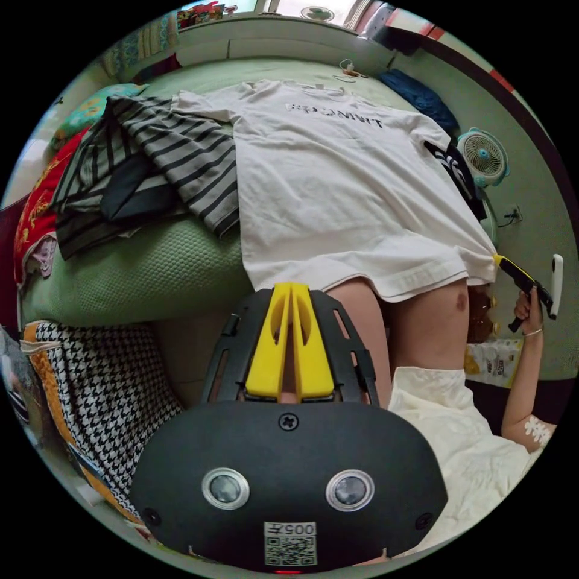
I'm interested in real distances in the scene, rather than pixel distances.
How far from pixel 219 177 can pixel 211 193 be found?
3.4 centimetres

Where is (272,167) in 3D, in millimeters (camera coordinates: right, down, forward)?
(-35, -223, 251)

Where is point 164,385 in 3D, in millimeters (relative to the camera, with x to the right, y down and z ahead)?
(-540, 389, 532)

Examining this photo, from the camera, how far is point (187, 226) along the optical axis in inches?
8.83

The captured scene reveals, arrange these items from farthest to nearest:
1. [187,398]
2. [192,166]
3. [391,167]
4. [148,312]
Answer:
[187,398], [391,167], [148,312], [192,166]

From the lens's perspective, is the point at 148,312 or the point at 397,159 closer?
the point at 148,312

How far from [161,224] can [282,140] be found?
11.05 inches

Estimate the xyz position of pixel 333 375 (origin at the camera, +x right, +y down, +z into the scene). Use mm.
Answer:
(18, 36, 68)

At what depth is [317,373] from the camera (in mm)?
68

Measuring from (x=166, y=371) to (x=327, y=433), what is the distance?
838mm

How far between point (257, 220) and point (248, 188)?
0.057m

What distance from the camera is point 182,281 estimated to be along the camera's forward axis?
0.237 m

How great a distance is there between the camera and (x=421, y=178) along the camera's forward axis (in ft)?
0.988

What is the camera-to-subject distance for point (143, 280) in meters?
0.213

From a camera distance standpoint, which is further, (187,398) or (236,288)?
(187,398)

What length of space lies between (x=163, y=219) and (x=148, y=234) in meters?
0.034

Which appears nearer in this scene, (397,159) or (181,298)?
(181,298)

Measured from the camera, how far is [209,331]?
0.635 meters

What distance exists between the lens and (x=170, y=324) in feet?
1.972

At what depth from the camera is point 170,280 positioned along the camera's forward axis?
230 mm

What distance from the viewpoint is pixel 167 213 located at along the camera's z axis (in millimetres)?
208

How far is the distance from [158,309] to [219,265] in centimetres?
15.2

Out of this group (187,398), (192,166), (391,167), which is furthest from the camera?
(187,398)
